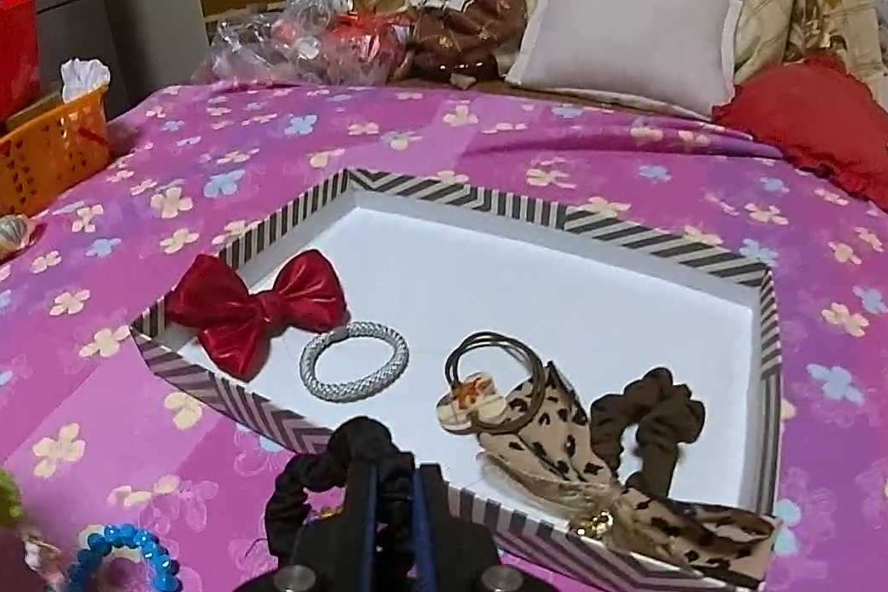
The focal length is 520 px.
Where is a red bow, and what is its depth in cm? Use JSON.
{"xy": [257, 311], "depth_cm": 29.6}
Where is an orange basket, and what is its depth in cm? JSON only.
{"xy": [19, 163], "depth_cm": 51.5}
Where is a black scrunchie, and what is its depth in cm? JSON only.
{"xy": [316, 481], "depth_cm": 14.6}
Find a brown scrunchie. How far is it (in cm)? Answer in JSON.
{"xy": [651, 421], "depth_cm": 19.5}
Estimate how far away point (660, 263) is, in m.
0.302
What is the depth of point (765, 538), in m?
0.128
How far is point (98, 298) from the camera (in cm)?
37.1
